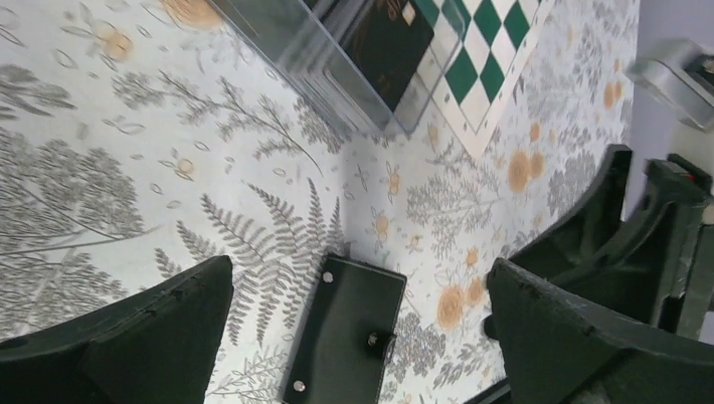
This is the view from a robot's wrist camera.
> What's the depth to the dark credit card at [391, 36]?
About 27 centimeters
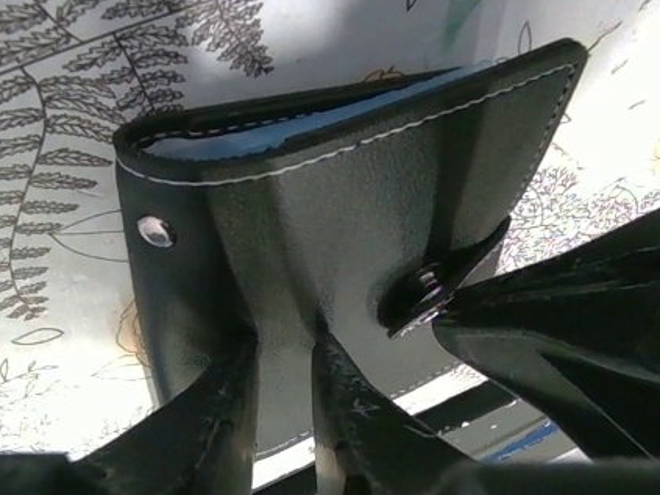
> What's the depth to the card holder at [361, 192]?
About 12 centimeters
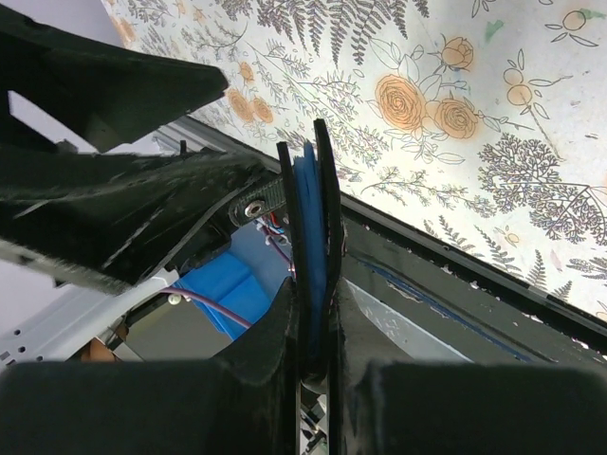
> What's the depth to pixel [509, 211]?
About 26 centimeters
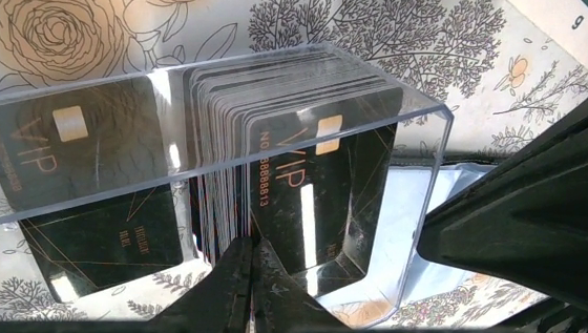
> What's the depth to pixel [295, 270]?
About 16 centimeters
